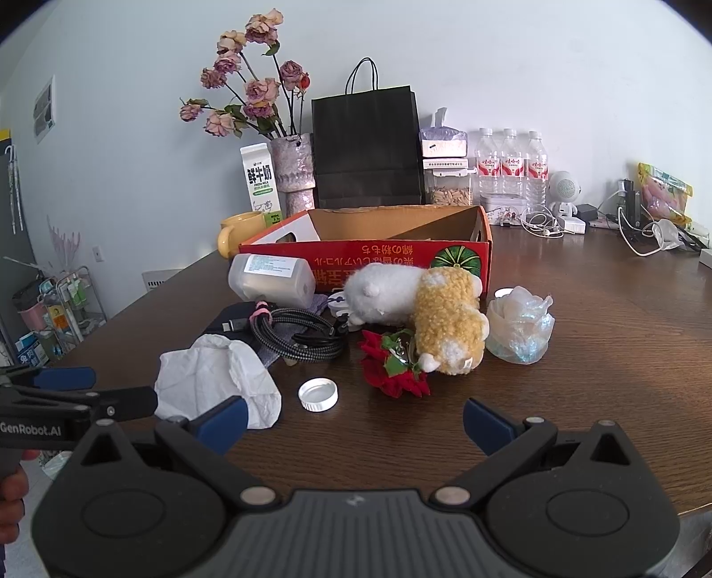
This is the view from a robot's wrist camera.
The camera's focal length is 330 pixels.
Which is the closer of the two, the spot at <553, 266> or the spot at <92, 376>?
spot at <92, 376>

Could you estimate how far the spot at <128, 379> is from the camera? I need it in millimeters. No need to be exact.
300

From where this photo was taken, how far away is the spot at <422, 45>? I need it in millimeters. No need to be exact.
594

